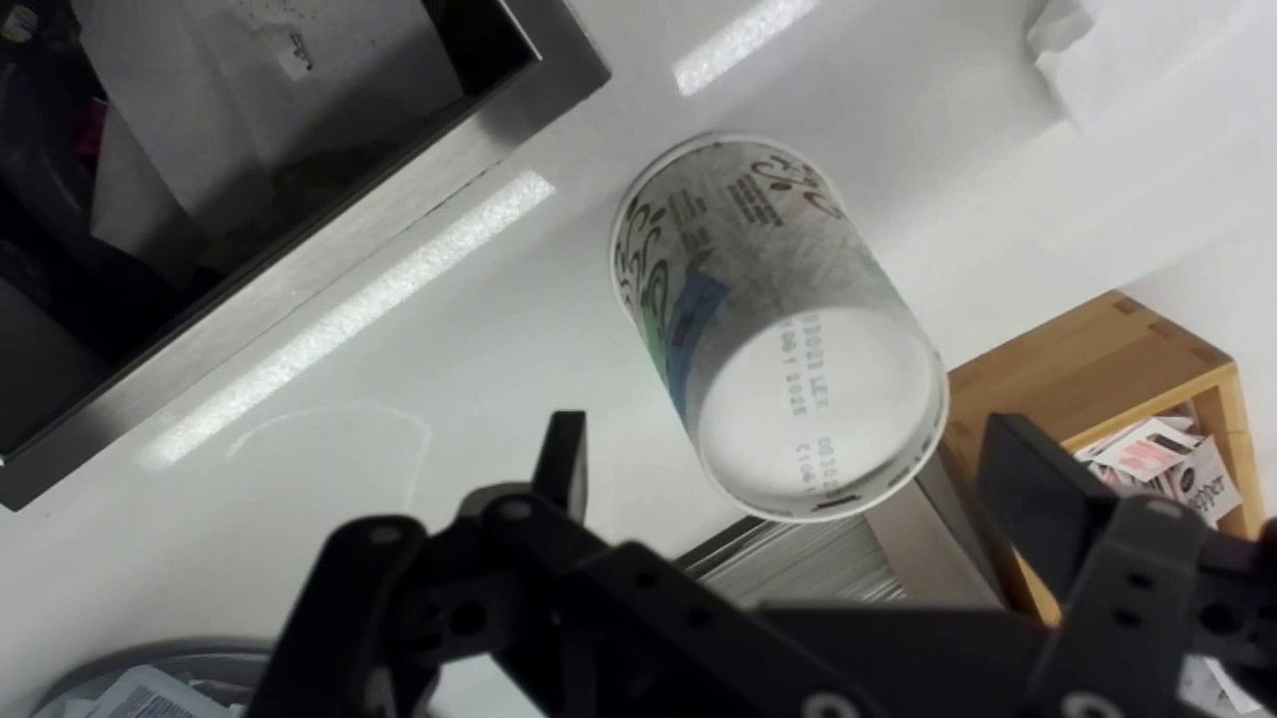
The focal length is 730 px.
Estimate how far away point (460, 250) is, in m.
0.261
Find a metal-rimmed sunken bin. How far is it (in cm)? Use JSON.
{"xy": [308, 261], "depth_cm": 25.5}
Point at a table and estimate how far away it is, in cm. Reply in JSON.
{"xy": [499, 329], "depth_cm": 27.6}
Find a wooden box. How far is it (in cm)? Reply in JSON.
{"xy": [1078, 373], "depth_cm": 26.7}
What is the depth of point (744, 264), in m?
0.180
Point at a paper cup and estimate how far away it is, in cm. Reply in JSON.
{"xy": [778, 329], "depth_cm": 15.8}
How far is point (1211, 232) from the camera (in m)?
0.282
